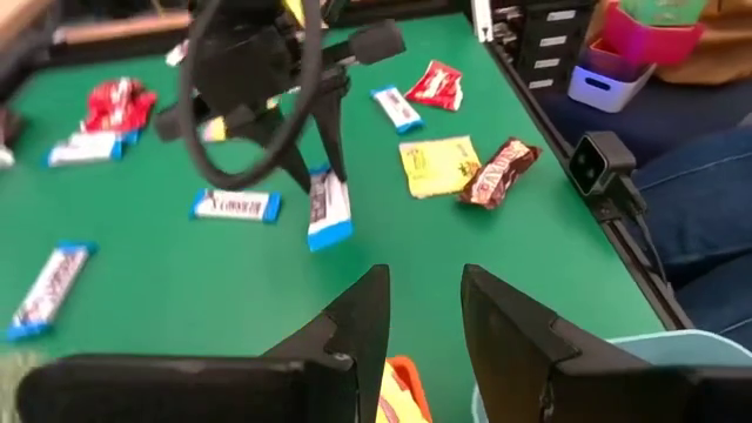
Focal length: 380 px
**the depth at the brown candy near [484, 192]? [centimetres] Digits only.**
34.4

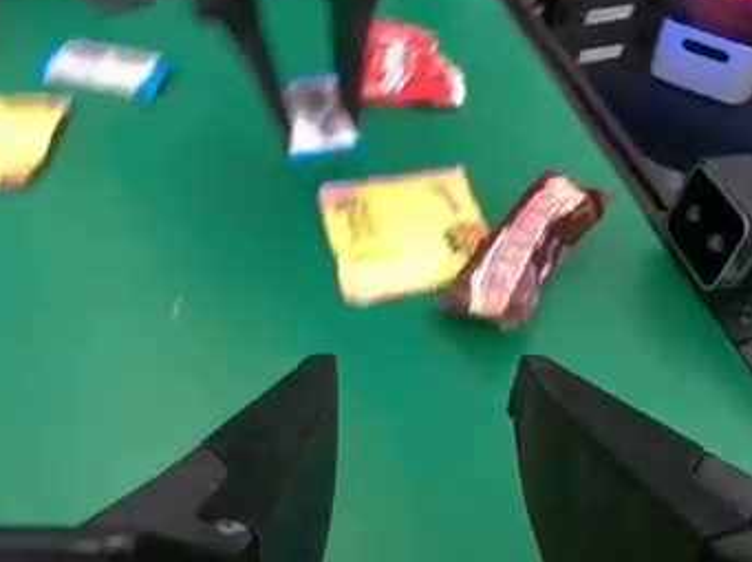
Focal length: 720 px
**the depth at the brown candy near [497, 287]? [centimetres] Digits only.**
30.4

